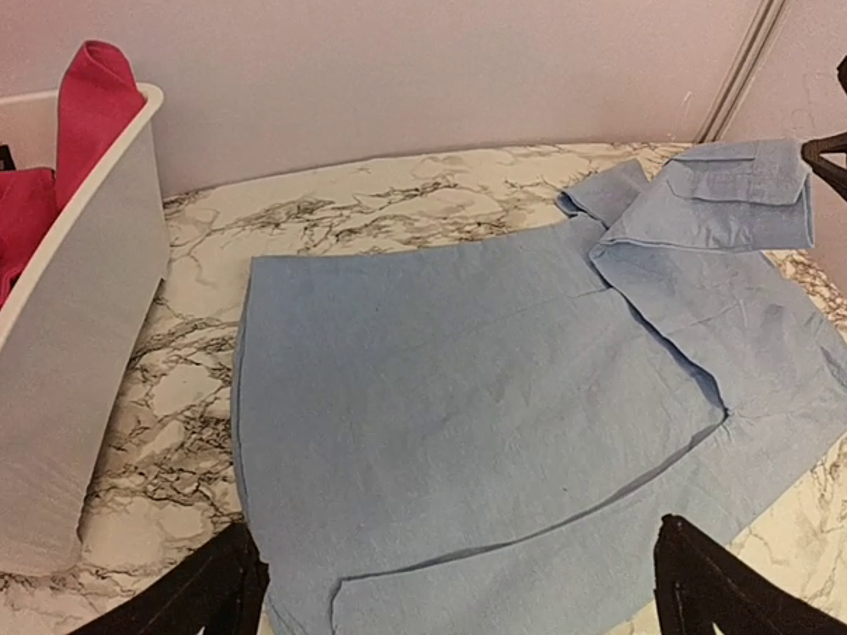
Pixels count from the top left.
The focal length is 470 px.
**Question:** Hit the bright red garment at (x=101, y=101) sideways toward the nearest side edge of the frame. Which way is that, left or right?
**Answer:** Left

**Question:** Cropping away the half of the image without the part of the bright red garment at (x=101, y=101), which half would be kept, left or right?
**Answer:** Left

